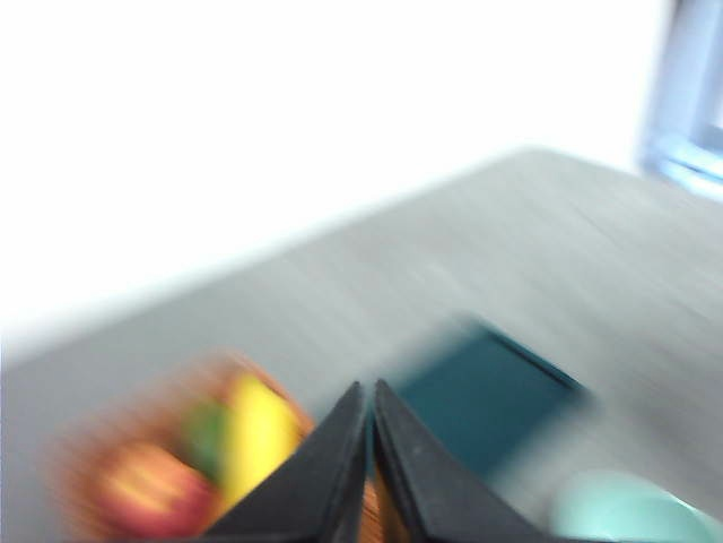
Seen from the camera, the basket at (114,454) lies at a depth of 45.6 cm.
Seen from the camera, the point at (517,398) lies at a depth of 55.8 cm.
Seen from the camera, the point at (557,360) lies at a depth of 61.0 cm.
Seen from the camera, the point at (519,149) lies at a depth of 115.0 cm.
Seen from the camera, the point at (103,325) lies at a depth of 67.8 cm.
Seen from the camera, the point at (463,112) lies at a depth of 100.4 cm.
